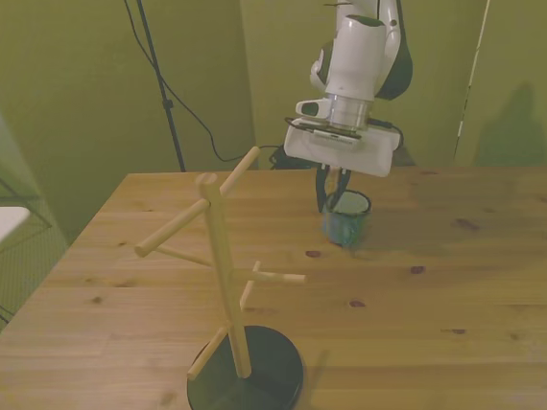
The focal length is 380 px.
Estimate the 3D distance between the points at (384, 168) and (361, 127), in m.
0.081
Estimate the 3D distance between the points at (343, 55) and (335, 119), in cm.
10.3
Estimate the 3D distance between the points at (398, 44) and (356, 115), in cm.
20.1
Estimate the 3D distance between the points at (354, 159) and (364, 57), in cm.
17.0
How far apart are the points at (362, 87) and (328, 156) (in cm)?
13.4
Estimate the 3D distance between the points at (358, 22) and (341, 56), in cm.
5.6
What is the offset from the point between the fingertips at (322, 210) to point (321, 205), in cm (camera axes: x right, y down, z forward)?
-0.5, -1.0, -1.3
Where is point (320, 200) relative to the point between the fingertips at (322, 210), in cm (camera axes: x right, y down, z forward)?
-0.7, -1.9, -1.5
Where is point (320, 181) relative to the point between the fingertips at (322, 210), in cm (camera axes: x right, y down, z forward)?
-0.7, -5.5, -2.5
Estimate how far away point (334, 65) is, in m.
0.628
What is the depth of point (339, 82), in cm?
62.7
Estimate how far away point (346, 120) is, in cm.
63.4
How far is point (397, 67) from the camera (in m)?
0.692
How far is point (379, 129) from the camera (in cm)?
65.9
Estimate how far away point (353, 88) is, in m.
0.619
